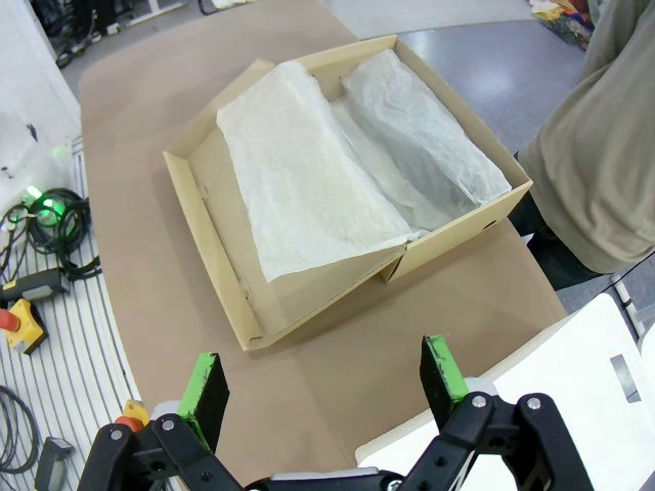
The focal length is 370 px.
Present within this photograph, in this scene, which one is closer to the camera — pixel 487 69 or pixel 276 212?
pixel 276 212

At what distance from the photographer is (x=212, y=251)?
61.8 centimetres

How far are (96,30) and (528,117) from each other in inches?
119.43

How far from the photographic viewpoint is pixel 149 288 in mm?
665

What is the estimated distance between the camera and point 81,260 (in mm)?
1065

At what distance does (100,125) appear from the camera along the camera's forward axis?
90.0 cm

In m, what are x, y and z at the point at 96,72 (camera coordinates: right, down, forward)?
(-0.801, -0.659, 1.043)

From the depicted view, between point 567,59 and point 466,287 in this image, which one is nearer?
point 466,287

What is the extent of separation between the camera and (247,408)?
553mm

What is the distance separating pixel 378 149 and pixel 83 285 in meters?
0.988

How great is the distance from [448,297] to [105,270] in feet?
2.205

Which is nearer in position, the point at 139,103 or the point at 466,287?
the point at 466,287

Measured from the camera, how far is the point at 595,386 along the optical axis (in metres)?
0.348

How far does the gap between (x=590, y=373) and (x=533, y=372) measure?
9.9 centimetres

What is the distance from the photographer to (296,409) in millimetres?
544

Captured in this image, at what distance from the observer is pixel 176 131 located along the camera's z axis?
0.819 meters

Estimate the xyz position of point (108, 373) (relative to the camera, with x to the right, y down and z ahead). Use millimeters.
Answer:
(-601, 329, 902)

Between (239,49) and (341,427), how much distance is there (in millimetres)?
958

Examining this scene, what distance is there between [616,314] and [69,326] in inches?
51.95

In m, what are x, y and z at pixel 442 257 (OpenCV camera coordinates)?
(0.199, 0.000, 0.594)

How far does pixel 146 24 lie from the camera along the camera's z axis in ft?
7.096

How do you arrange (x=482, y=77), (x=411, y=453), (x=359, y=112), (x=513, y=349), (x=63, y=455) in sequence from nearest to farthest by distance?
(x=411, y=453) < (x=513, y=349) < (x=359, y=112) < (x=63, y=455) < (x=482, y=77)

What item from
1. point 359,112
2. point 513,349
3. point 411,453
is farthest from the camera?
point 359,112
